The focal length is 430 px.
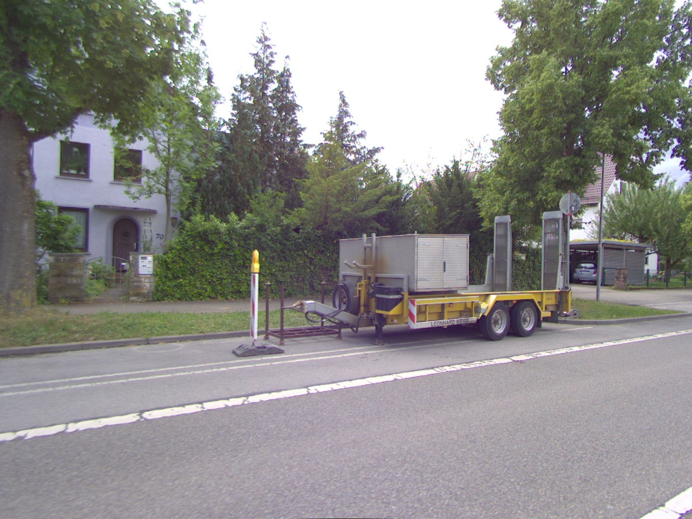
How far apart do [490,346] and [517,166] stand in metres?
8.91

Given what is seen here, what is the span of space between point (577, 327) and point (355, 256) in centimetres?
579

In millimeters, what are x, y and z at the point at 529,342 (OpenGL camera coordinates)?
(3597, -1563, -8335)

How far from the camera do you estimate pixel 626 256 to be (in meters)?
27.8

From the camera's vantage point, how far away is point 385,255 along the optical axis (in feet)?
26.5

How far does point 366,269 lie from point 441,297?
160 cm

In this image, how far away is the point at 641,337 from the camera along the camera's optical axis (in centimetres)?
893

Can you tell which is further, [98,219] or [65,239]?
[98,219]

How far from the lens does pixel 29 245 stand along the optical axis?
7826 millimetres

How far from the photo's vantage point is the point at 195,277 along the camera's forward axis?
1242 cm

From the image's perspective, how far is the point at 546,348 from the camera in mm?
7756

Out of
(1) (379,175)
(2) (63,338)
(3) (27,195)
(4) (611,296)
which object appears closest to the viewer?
(2) (63,338)

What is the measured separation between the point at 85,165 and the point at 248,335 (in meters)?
13.6

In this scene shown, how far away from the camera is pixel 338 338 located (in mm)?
8310

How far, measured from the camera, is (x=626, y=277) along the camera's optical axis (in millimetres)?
27834

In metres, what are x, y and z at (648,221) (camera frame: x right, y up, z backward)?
(20.69, 2.47, -29.06)

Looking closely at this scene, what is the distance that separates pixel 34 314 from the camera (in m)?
7.61

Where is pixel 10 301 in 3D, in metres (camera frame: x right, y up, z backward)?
(-5.91, -0.71, -7.52)

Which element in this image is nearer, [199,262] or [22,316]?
[22,316]

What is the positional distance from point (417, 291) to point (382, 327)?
2087 millimetres

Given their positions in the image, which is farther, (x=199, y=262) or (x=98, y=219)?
(x=98, y=219)

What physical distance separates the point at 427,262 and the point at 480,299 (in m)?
1.68

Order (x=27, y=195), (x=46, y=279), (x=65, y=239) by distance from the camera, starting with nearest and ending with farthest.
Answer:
(x=27, y=195)
(x=46, y=279)
(x=65, y=239)
